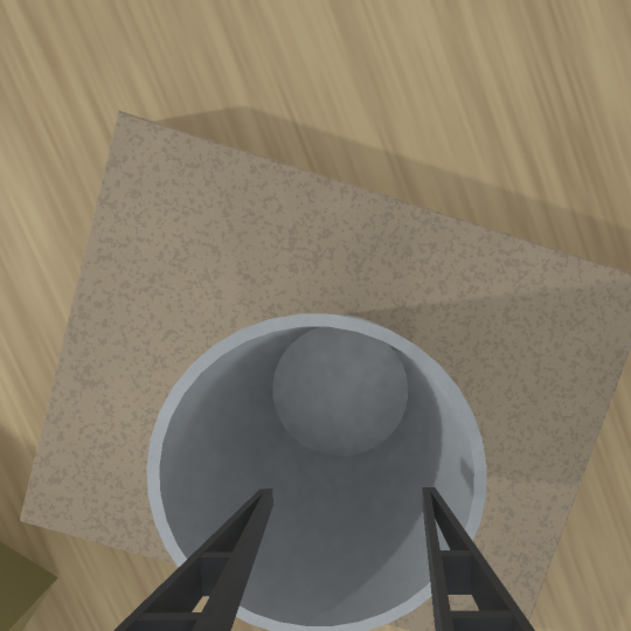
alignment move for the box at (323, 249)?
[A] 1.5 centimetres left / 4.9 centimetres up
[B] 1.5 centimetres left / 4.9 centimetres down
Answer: [A]
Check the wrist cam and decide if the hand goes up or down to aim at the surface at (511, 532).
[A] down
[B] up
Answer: [A]
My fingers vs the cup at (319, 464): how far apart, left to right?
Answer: 1.6 centimetres left
